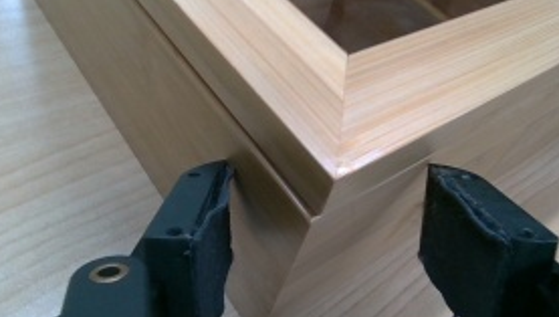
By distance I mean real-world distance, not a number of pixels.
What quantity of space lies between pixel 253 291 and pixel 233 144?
0.044 metres

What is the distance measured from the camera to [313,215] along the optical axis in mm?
76

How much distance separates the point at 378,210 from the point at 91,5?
0.370 feet

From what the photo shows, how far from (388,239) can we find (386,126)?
7.3 centimetres

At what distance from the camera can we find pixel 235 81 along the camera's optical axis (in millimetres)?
80

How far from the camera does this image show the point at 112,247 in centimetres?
14.8

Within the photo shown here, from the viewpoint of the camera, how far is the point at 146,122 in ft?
0.465

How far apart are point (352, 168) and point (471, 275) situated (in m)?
0.030

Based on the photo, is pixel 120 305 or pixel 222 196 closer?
pixel 120 305

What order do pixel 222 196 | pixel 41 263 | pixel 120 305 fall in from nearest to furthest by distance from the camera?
pixel 120 305
pixel 222 196
pixel 41 263

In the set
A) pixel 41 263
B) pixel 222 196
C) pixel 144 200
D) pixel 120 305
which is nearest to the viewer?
pixel 120 305

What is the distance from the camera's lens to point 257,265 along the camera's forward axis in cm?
10.2

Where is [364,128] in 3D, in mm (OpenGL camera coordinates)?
(14, 5, -75)

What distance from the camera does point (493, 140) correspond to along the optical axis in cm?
12.0

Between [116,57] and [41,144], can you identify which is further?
[41,144]

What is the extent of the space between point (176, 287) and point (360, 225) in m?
0.044

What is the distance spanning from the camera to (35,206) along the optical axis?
153mm

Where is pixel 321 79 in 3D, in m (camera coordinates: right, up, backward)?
(0.008, 0.014, -0.080)

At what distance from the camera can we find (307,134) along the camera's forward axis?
0.236ft

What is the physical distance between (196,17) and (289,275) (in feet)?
0.182

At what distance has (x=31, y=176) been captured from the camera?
16.0 centimetres

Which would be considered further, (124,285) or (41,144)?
(41,144)

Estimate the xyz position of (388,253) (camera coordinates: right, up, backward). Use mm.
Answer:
(42, -37, -166)
